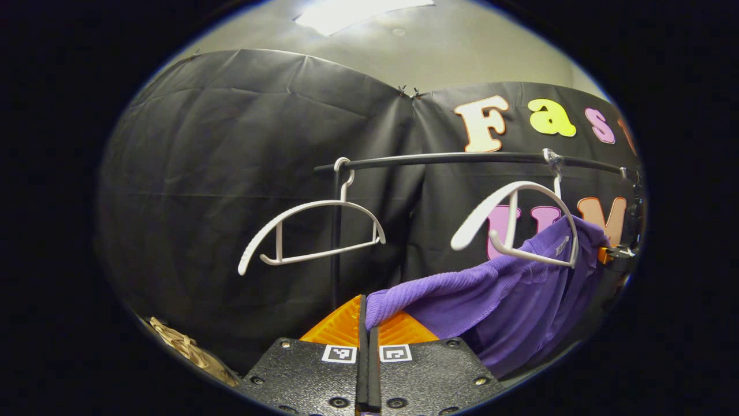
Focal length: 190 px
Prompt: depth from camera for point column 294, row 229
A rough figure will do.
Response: 50 cm.

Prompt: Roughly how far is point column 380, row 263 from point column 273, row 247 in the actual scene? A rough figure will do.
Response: 46 cm.

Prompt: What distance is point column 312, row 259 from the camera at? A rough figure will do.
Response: 56 cm.

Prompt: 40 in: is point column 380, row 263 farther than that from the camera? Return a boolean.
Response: False

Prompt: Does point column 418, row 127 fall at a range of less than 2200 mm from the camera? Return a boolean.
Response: True

